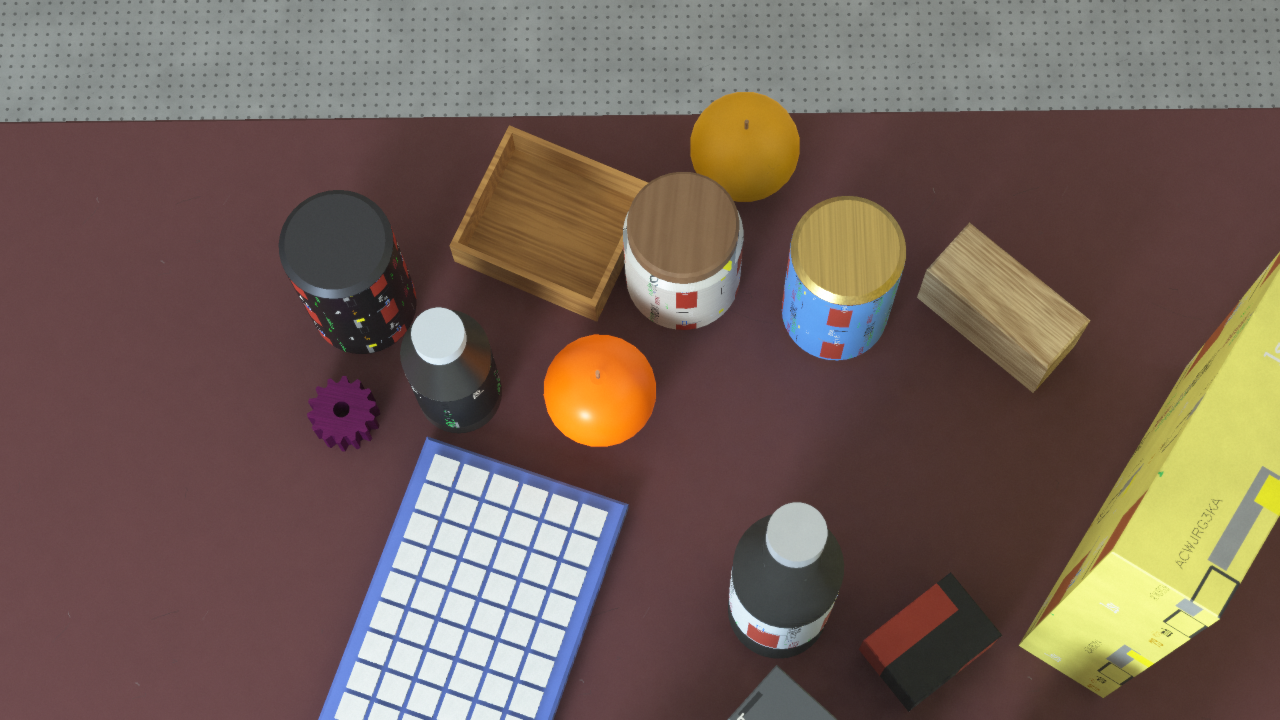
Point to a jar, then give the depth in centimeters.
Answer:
[683,250], 126.0 centimeters

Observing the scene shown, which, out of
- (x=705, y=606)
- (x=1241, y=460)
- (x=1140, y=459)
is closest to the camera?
(x=1241, y=460)

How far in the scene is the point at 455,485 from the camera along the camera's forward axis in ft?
4.315

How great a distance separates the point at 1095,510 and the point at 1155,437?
117mm

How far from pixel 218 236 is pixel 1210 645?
25.99 inches

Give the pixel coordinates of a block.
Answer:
[1001, 307]

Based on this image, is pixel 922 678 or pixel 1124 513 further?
pixel 922 678

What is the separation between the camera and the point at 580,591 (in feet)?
4.252

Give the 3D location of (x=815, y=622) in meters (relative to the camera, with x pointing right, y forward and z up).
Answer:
(0.096, 1.194, -0.144)

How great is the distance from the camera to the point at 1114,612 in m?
1.105

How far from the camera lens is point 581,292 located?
135.9 cm

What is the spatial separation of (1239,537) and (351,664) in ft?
1.753

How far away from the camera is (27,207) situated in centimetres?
138.5

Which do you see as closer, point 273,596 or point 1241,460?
point 1241,460

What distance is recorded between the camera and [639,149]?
4.553 feet

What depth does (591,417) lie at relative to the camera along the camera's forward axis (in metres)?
1.283

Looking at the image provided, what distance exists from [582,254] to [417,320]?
0.173m

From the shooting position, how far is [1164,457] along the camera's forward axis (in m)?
1.048

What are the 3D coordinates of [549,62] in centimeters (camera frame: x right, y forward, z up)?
(-10.0, 239.9, 32.8)
